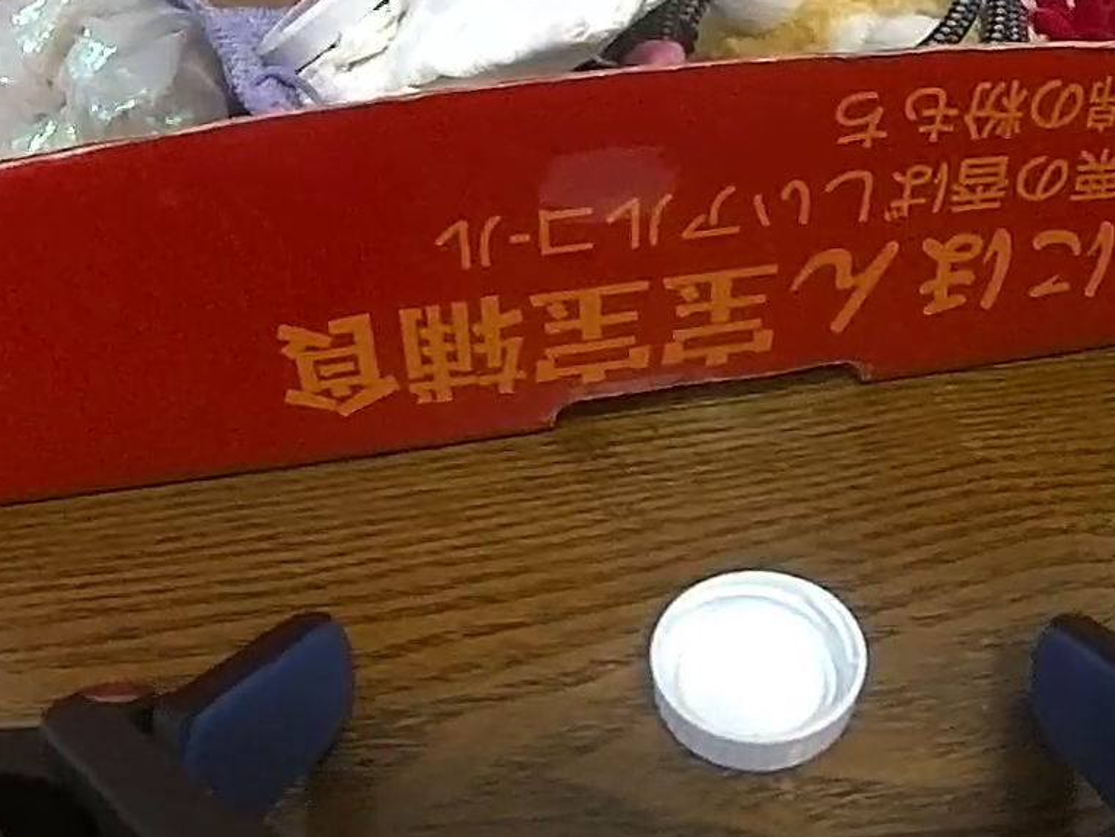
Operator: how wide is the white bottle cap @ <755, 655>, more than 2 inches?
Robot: no
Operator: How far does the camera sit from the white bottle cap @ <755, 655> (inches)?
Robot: 5.8
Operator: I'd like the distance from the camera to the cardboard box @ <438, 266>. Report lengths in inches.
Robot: 6.6
